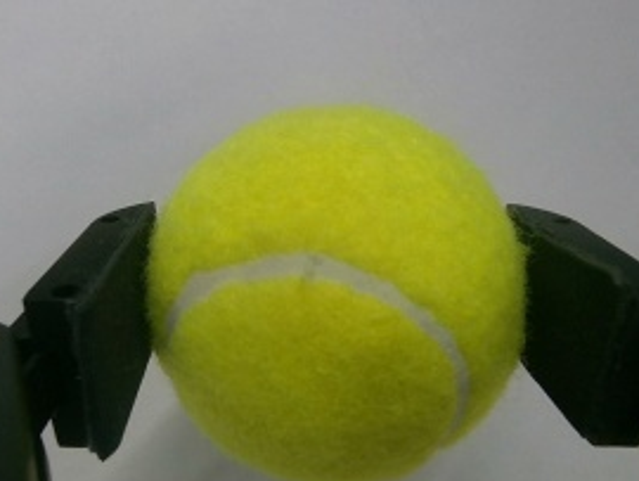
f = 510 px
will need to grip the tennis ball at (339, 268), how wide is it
Roughly 6.6 cm
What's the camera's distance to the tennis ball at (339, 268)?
Roughly 7.5 cm
